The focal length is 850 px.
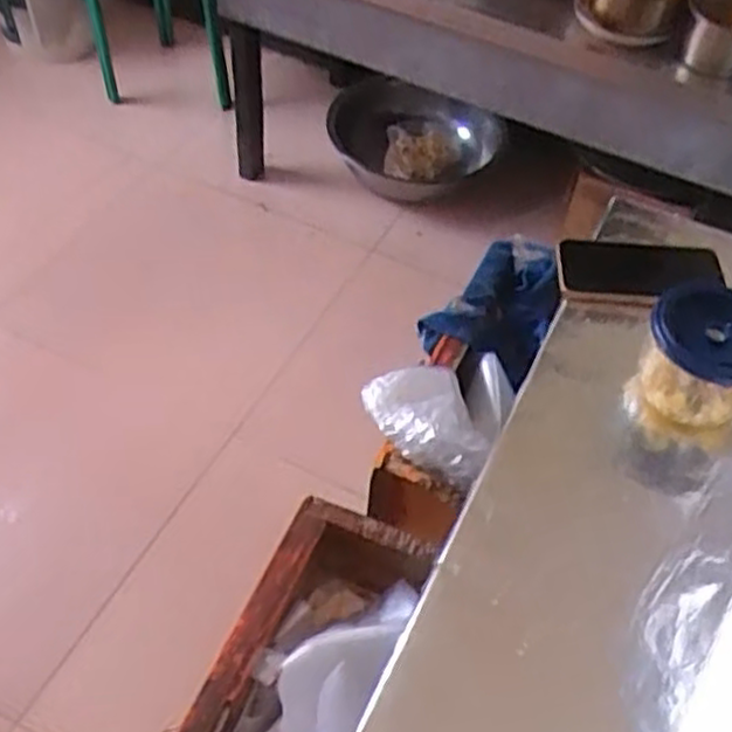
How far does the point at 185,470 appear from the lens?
178.1 cm

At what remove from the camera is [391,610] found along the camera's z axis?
694 mm

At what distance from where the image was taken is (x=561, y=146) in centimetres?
191.6

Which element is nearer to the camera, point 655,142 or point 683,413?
point 683,413

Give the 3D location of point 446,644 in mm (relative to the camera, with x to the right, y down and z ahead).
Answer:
(56, 195, 590)

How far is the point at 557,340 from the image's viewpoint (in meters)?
0.783

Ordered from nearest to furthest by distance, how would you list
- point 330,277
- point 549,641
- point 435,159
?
1. point 549,641
2. point 330,277
3. point 435,159

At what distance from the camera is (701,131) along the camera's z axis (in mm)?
1686

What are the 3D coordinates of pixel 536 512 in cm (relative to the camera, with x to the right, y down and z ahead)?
(13.5, 11.6, 66.5)

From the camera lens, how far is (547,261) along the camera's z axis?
3.022 feet

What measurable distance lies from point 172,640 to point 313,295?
85.3 centimetres

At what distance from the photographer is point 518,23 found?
1.684 m

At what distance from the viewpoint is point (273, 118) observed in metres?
2.557

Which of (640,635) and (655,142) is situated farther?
(655,142)

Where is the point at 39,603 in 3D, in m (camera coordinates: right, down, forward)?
(-0.613, 0.447, 1.617)

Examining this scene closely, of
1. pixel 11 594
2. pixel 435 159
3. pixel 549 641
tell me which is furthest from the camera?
pixel 435 159

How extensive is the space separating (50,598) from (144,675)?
0.235m

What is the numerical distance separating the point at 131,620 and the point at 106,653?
6.9 cm

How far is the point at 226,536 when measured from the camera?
1.678 m

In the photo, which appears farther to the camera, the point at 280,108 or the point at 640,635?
the point at 280,108

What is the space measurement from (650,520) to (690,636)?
0.326 feet

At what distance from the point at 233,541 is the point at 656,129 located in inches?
47.27

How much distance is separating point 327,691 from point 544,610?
0.563 ft
